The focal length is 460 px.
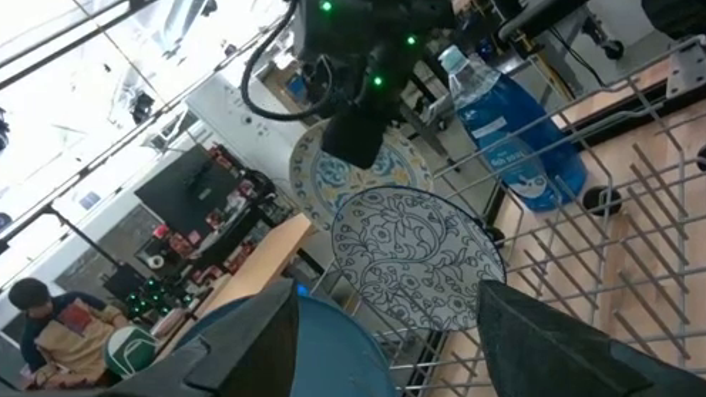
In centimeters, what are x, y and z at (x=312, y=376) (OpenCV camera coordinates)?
(-4.7, 20.5, 52.1)

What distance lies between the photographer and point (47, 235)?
10.164ft

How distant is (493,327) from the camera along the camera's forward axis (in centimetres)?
9.5

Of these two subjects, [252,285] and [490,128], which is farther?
[252,285]

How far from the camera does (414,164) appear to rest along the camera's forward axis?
1.789 feet

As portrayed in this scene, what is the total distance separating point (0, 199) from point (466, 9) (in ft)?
12.197

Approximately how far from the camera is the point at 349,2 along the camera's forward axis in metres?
0.411

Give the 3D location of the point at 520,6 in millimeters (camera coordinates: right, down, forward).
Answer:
(417, -479, 1171)

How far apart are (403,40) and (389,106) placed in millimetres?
71

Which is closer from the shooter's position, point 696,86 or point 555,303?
point 555,303

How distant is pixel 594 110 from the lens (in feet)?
2.632

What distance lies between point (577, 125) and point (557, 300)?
384 mm

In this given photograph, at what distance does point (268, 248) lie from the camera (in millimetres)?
2494

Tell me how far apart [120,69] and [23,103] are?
0.812m

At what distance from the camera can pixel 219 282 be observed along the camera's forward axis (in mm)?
2732

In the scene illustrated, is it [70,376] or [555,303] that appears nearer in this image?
[555,303]

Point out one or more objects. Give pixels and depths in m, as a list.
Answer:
- black-and-white patterned plate [417, 265]: 0.539 m
- person [50, 340]: 2.786 m

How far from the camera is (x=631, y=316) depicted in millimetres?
446
